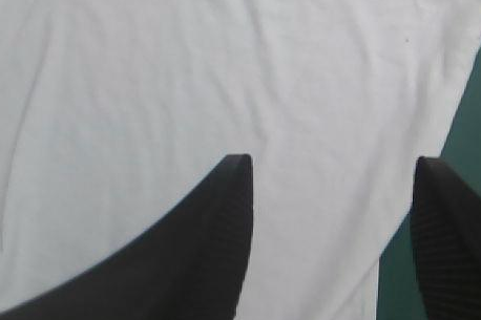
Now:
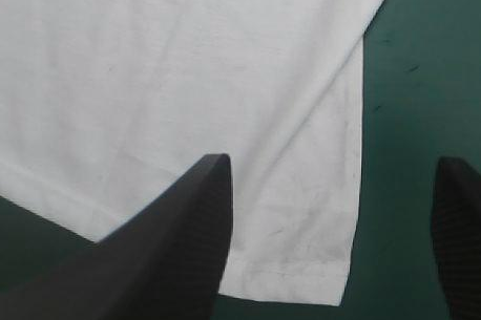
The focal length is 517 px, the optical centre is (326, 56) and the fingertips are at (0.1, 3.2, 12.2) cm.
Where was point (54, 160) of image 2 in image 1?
out of view
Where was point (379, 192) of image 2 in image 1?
out of view
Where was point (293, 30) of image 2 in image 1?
[321, 247]
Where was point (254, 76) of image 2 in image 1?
[285, 284]
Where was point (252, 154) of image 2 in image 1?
out of view
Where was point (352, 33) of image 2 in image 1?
[370, 255]
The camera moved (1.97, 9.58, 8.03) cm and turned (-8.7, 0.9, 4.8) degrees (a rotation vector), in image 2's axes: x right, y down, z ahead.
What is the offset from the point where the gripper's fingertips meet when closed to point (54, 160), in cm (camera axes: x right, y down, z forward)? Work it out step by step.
In image 1: out of view, so can't triangulate
Estimated depth ~ 31.9 cm
Right of the camera ~ -16.6 cm
Down from the camera ~ 6.3 cm
From the fingertips = (right, down, depth) - fingertips = (-16.6, 6.3, 31.9) - (0.1, 3.2, 12.2) = (-16.7, 3.1, 19.7) cm
Between the fingers? no
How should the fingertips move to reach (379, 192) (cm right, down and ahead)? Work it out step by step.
In image 1: out of view, so can't triangulate
Estimated depth ~ 30.2 cm
Right of the camera = (x - centre x) * depth / focal length = (379 - 326) * 30.2 / 517 = 3.1 cm
Down from the camera = (y - centre y) * depth / focal length = (192 - 56) * 30.2 / 517 = 7.9 cm
From the fingertips = (right, down, depth) - fingertips = (3.1, 7.9, 30.2) - (0.1, 3.2, 12.2) = (3.0, 4.7, 18.0) cm
Between the fingers? no
